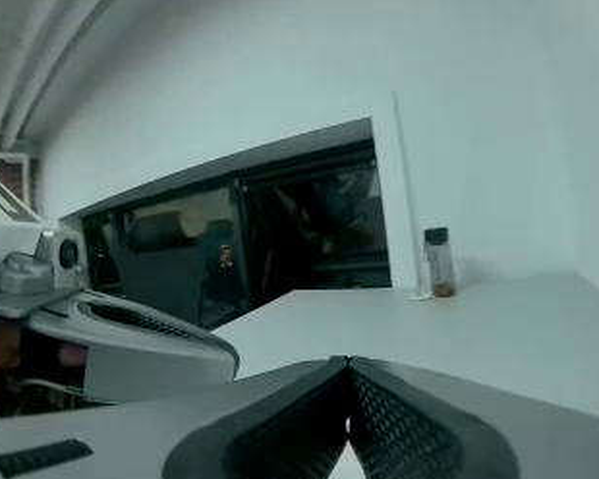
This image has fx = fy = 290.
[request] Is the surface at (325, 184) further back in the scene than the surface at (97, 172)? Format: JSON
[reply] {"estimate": false}
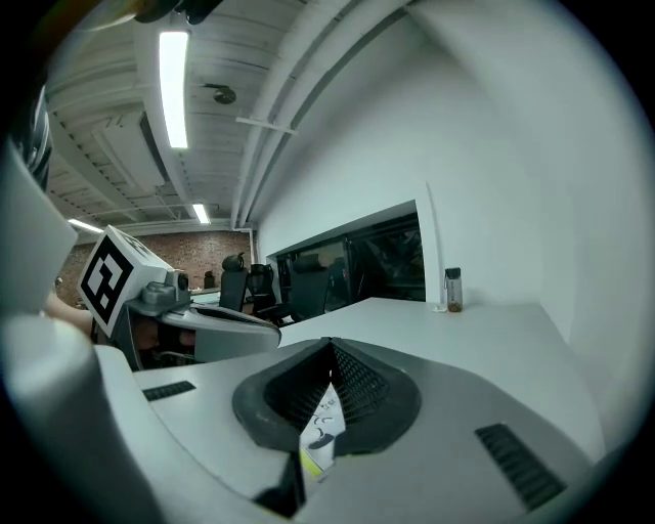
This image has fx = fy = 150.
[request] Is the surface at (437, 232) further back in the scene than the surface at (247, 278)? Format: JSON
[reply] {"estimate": false}
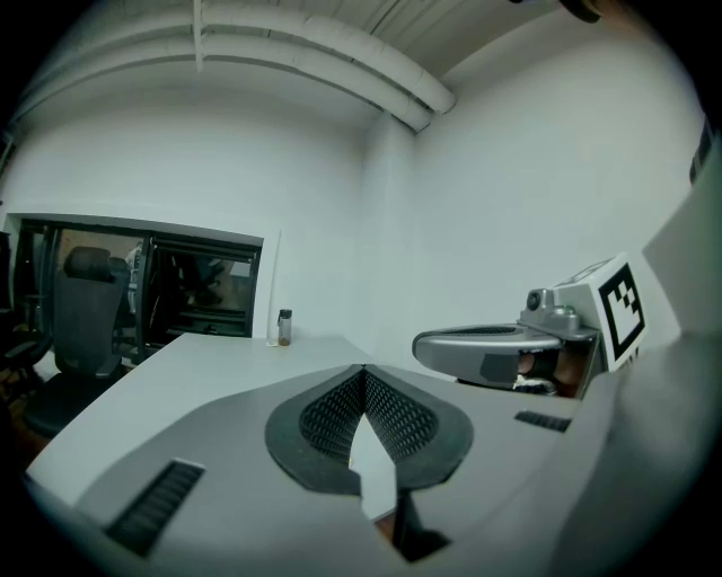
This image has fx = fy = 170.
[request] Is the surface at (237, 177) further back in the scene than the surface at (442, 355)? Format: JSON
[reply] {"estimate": true}
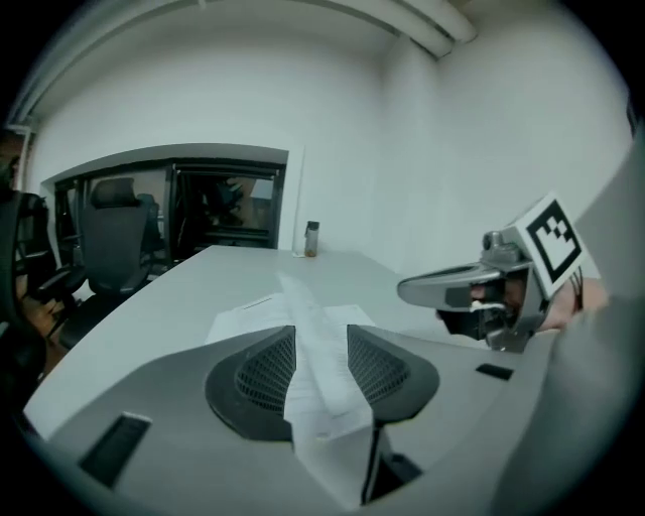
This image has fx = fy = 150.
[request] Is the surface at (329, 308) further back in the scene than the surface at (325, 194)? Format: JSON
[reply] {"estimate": false}
